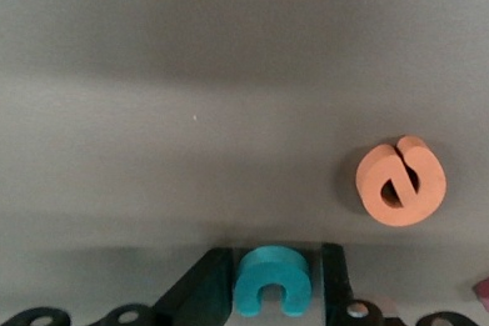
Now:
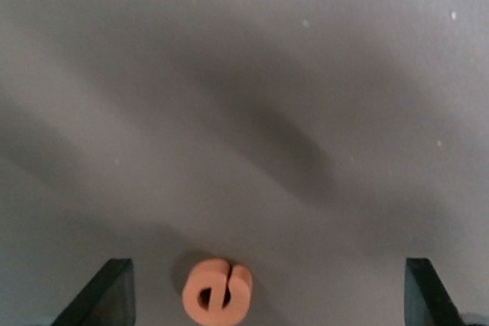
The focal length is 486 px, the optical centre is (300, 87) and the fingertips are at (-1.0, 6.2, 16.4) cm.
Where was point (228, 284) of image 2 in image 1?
[405, 162]
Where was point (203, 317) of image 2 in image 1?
[401, 216]
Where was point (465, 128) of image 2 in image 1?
out of view
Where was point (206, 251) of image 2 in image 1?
[359, 147]
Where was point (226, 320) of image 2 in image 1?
[429, 202]
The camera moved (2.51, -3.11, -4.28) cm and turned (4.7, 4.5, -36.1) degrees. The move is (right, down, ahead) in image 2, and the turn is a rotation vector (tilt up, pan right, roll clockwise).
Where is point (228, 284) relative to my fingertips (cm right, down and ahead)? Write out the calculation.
Match in image 1: (405, 162)
Lens distortion: small
With the camera's turn undone = (405, 162) rotated by (-4.7, -4.5, 36.1) degrees = (293, 237)
Disparity in x = 293 − 228 = 65 px
Pixels from centre = 293 − 300 = -7 px
Depth = (focal length × move right − pixels from centre × move ahead) ÷ disparity = (486 × 2.51 − (-7) × (-4.28)) ÷ 65 = (1219.86 − 29.96) ÷ 65 = 1189.9 ÷ 65 = 18.3 cm
Right of the camera = (x − centre x) × depth ÷ focal length = (228 − 300) × 18.3 ÷ 486 = -2.7 cm
Down from the camera = (y − centre y) × depth ÷ focal length = (284 − 87) × 18.3 ÷ 486 = 7.4 cm
From the fingertips = (right, down, depth) − fingertips = (-2.7, 7.4, 18.3) − (-1.0, 6.2, 16.4) = (-1.7, 1.2, 1.9) cm
Is that point where the fingertips would close? no
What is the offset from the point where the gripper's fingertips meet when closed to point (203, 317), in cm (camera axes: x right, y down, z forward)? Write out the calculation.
Match in image 1: (401, 216)
Lens distortion: small
With the camera's turn undone = (401, 216) rotated by (-4.7, -4.5, 36.1) degrees = (257, 281)
Disparity in x = 257 − 203 = 54 px
Pixels from centre = 257 − 300 = -43 px
Depth = (focal length × move right − pixels from centre × move ahead) ÷ disparity = (486 × 2.51 − (-43) × (-4.28)) ÷ 54 = (1219.86 − 184.04) ÷ 54 = 1035.82 ÷ 54 = 19.2 cm
Right of the camera = (x − centre x) × depth ÷ focal length = (203 − 300) × 19.2 ÷ 486 = -3.8 cm
Down from the camera = (y − centre y) × depth ÷ focal length = (317 − 87) × 19.2 ÷ 486 = 9.1 cm
From the fingertips = (right, down, depth) − fingertips = (-3.8, 9.1, 19.2) − (-1.0, 6.2, 16.4) = (-2.8, 2.9, 2.8) cm
Is that point where the fingertips would close? no
